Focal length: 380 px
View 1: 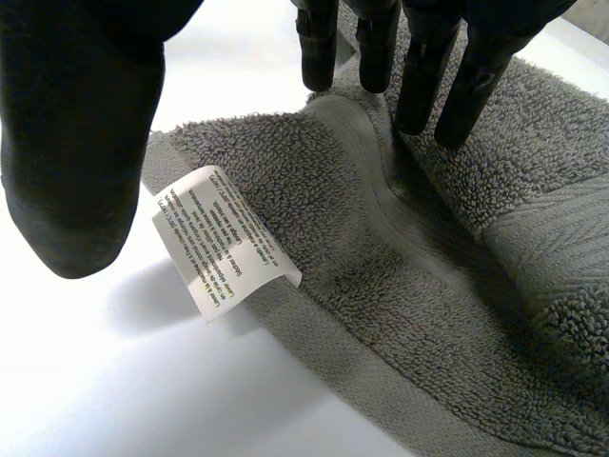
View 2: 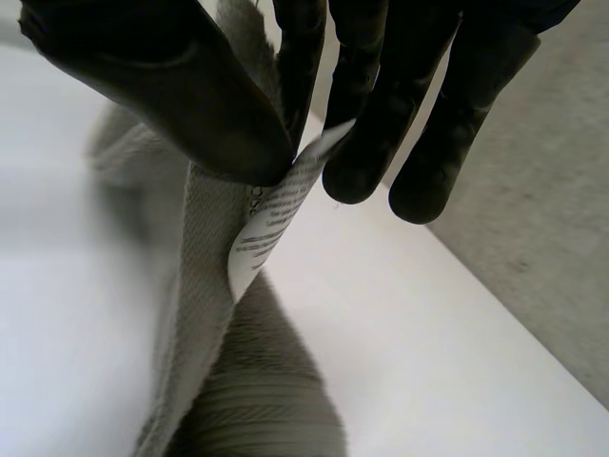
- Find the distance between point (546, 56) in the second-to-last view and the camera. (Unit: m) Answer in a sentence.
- The z-distance from the camera to point (546, 56) in the second-to-last view is 0.488 m.
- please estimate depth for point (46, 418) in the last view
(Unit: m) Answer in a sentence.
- The camera sees point (46, 418) in the last view at a depth of 0.208 m.
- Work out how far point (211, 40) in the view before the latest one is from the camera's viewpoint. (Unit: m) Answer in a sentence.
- Point (211, 40) in the view before the latest one has a depth from the camera of 0.253 m.
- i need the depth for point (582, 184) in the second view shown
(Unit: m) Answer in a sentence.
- The camera is separated from point (582, 184) in the second view shown by 0.591 m.
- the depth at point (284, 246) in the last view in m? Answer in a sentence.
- From where the picture was taken, point (284, 246) in the last view is about 0.466 m away.
